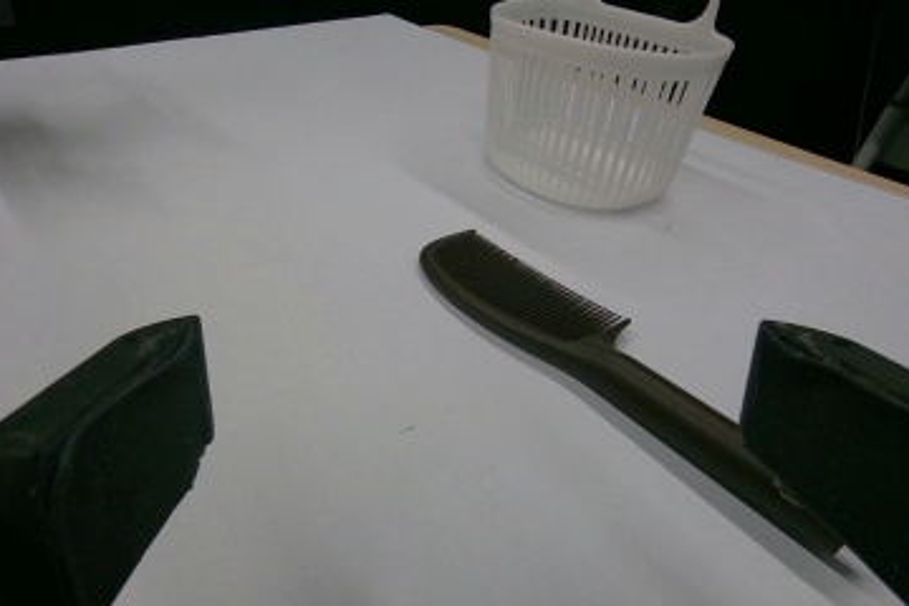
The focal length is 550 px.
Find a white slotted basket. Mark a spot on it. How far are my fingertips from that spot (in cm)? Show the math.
Where the fingertips would meet: at (471, 334), depth ~ 11.2 cm
White slotted basket: at (604, 71), depth ~ 27.7 cm
Forward = object depth - fingertip depth = 27.7 - 11.2 = 16.5 cm
Right of the fingertips ~ 8.0 cm
Down from the fingertips ~ -12.3 cm
Straight-line distance = sqrt(forward**2 + right**2 + down**2) = sqrt(16.5**2 + 8.0**2 + (-12.3)**2) = 22.1 cm
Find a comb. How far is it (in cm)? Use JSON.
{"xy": [516, 301], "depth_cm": 25.5}
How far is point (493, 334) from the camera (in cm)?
24.6
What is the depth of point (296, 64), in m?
0.526
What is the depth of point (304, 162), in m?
0.368
